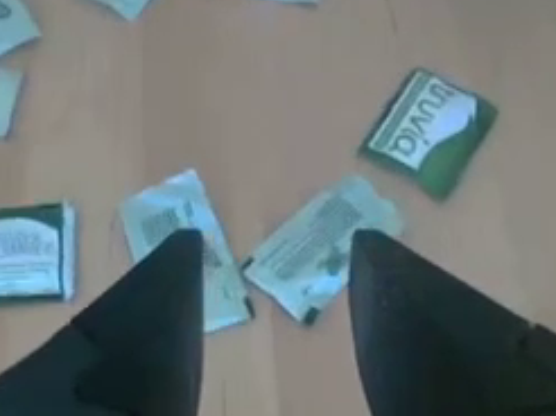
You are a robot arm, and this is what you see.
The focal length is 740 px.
Along the viewing direction, how far away is the green packet near (437, 118)?
about 304mm
Determine whether the green packet near (437, 118) is narrower than 50mm.
yes
